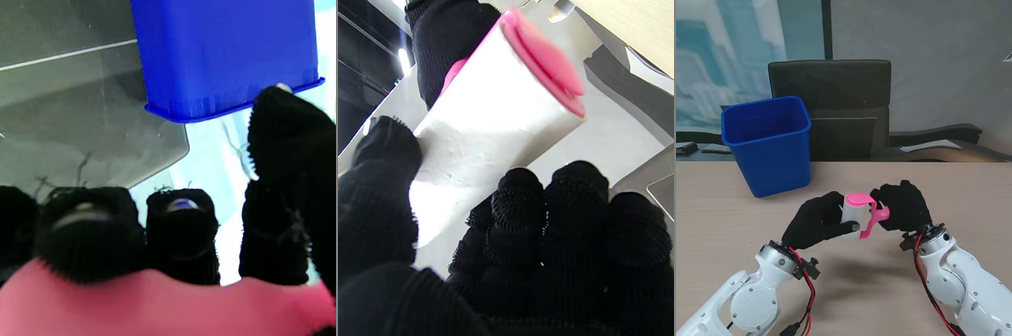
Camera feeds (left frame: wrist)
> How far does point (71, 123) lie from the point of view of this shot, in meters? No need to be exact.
0.46 m
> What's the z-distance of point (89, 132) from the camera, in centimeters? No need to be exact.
47 cm
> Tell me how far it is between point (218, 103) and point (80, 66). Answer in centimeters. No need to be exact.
22 cm
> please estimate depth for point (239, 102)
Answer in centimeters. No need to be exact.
37 cm
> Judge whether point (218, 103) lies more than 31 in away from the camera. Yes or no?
No
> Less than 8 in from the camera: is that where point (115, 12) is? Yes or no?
No
